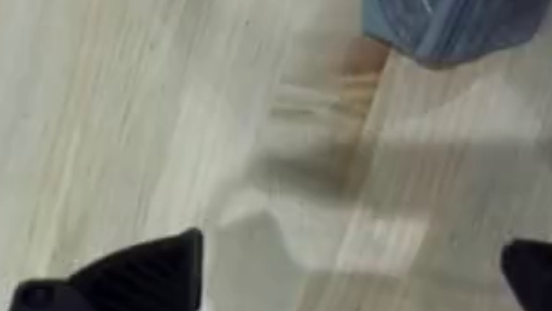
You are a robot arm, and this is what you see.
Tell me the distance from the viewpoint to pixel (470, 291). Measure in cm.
Approx. 31 cm
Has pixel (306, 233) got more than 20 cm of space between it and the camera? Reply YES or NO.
YES
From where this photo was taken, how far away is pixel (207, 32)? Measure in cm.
Approx. 35 cm
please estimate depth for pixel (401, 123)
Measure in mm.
Approx. 323 mm
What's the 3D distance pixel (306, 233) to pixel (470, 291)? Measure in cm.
Approx. 8 cm
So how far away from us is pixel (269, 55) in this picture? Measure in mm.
Approx. 339 mm
